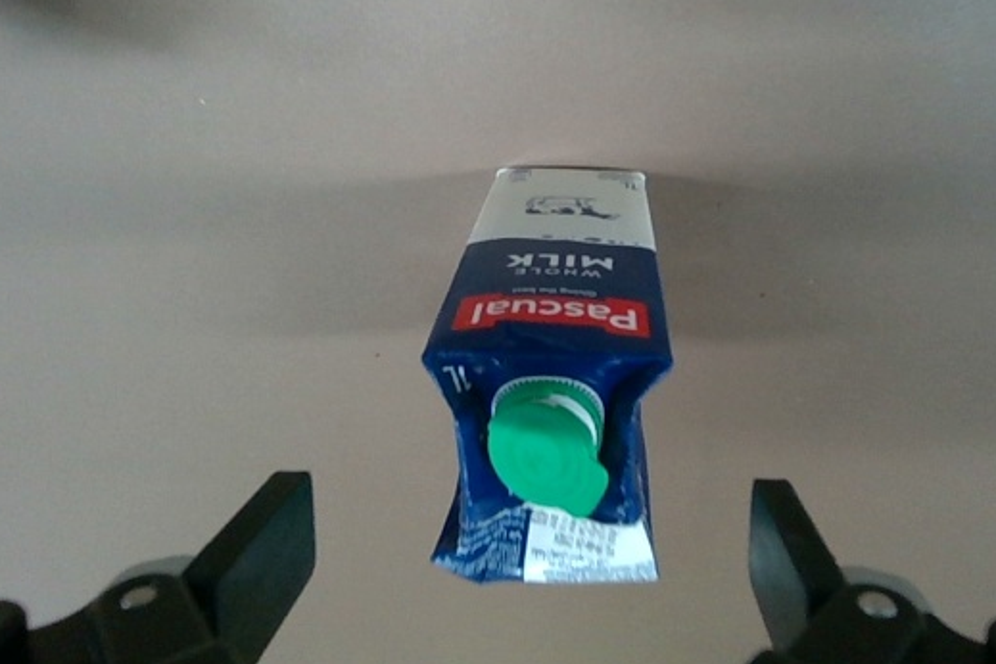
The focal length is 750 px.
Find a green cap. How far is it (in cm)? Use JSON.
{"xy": [545, 426], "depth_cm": 18.8}
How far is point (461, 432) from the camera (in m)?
0.206
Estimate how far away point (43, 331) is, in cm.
41.7
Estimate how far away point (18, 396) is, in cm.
43.3
